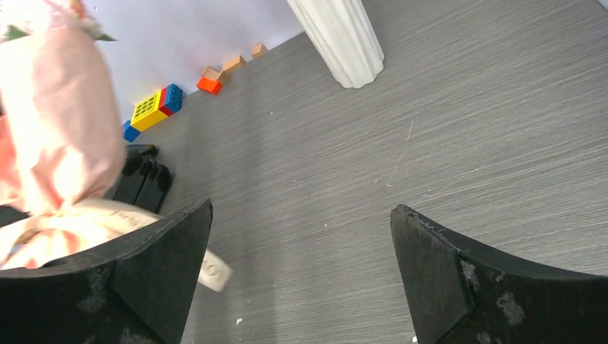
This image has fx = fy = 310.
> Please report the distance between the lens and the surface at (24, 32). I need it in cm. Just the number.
26.6
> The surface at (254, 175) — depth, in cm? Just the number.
50.7
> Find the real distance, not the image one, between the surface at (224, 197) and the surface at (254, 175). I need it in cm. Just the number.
6.7
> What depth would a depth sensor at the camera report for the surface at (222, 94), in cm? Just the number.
66.0
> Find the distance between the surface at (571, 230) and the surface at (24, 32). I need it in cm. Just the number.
51.3
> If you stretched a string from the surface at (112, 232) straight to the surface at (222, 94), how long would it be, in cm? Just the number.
45.7
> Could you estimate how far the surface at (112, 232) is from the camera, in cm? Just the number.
25.9
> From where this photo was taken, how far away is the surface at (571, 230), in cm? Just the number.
27.7
